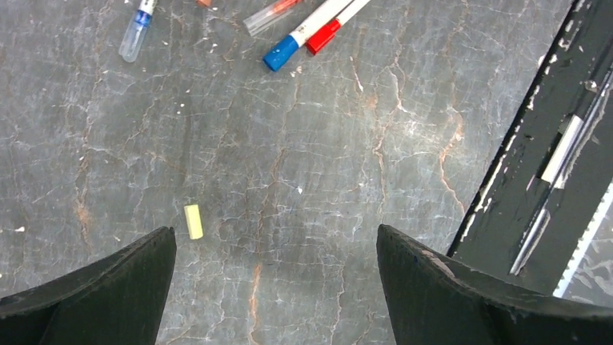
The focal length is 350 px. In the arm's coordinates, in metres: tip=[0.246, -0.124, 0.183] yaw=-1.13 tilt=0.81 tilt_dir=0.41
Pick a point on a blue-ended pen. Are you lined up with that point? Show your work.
Blue-ended pen: at (140, 21)
Where the gripper would land if it went straight down: (270, 196)
Offset right in the picture ≈ -0.110 m
Offset up in the picture ≈ 0.153 m
Picture right, in the arm's axes = (cos(yaw), sin(yaw)) = (cos(-1.13), sin(-1.13)) = (0.427, -0.904)
Picture up, in the arm's axes = (-sin(yaw), cos(yaw)) = (0.904, 0.427)
Move = offset right · picture right + offset up · picture up = -0.110 · (0.427, -0.904) + 0.153 · (0.904, 0.427) = (0.091, 0.165) m
Goal = tip + move = (0.246, -0.124) + (0.091, 0.165) = (0.337, 0.041) m
Distance to move = √(0.091² + 0.165²) = 0.188 m
Lined up (within 0.02 m)? 0.188 ≥ 0.02, so no
